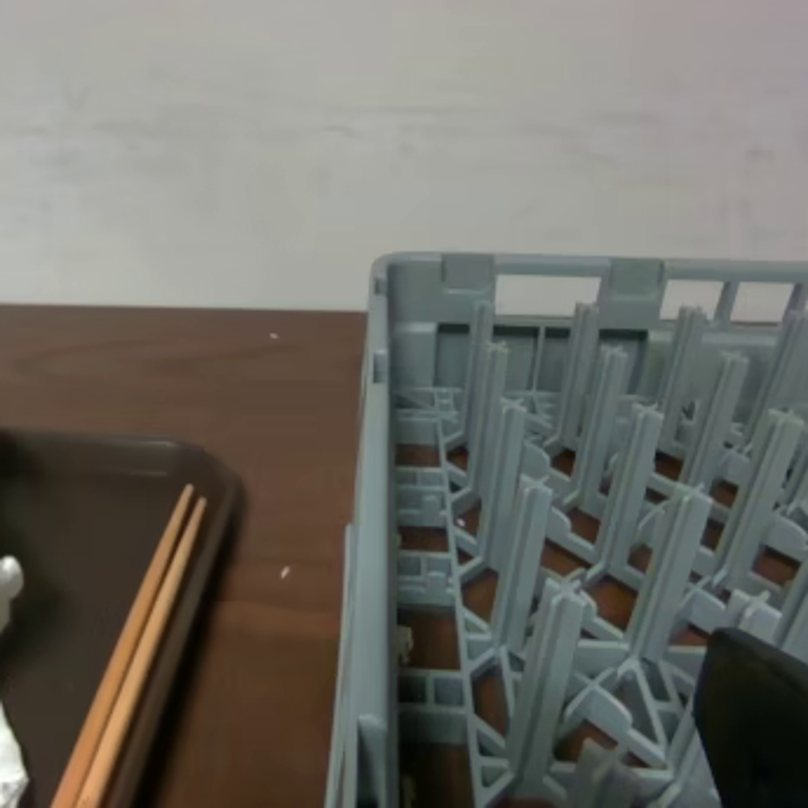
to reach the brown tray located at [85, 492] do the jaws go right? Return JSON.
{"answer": false}

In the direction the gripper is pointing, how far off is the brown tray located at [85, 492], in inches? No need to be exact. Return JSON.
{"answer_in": 11}

